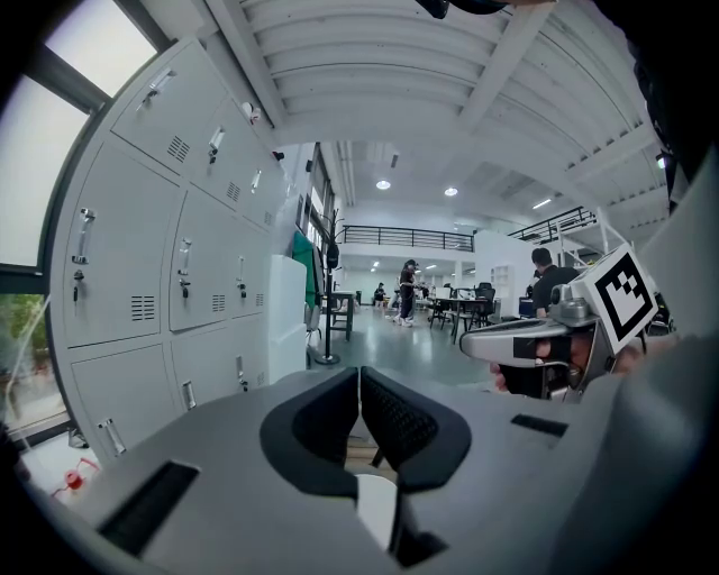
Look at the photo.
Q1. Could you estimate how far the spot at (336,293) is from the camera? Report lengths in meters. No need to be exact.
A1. 2.61 meters

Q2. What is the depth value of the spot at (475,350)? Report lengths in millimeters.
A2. 137 millimeters

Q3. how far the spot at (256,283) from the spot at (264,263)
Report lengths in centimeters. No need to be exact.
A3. 13 centimeters

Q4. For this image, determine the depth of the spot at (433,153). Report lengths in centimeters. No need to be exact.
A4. 383 centimeters

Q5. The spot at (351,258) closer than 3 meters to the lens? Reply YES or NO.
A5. NO

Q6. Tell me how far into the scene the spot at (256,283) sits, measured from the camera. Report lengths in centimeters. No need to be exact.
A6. 80 centimeters

